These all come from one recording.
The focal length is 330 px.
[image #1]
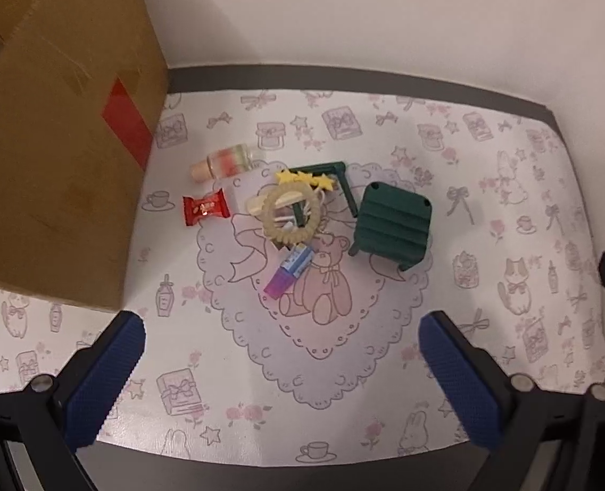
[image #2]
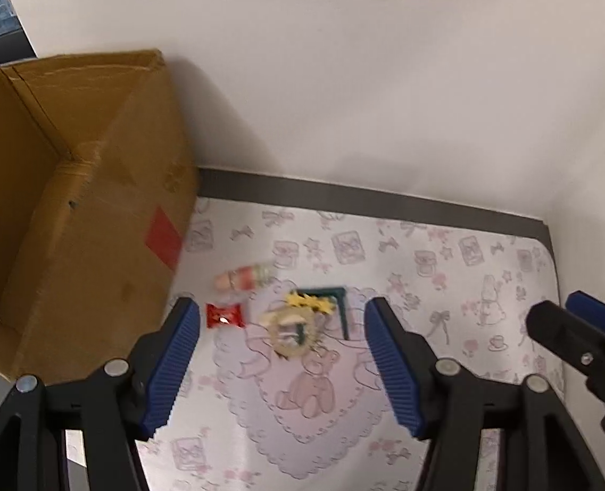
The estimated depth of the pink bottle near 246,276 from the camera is 0.384 metres.
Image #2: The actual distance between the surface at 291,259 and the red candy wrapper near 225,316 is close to 0.104 metres.
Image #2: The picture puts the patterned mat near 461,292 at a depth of 0.388 metres.
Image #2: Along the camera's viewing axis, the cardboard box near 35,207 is 0.373 metres out.
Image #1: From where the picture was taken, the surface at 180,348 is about 0.265 metres away.
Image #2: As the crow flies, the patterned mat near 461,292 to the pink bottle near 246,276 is 0.275 metres.
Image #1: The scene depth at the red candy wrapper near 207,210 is 0.286 metres.
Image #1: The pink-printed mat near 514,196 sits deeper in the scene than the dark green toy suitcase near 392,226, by 0.041 metres.
